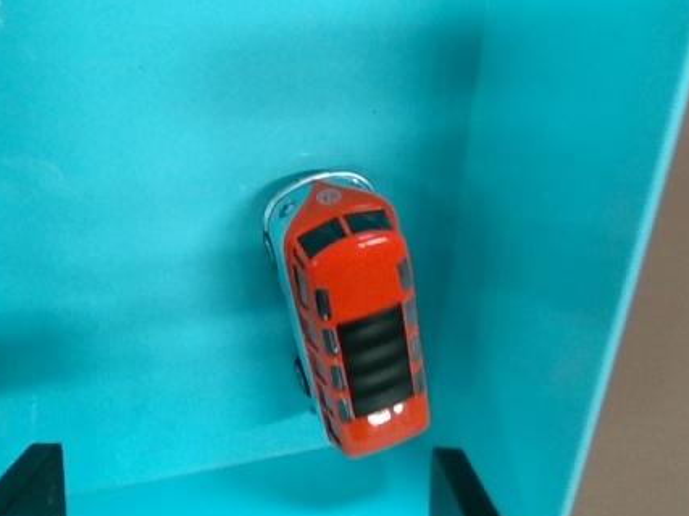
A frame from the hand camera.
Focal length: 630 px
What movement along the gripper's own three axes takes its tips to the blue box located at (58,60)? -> You'd move 7.3 centimetres left, 11.4 centimetres up and 7.4 centimetres forward.
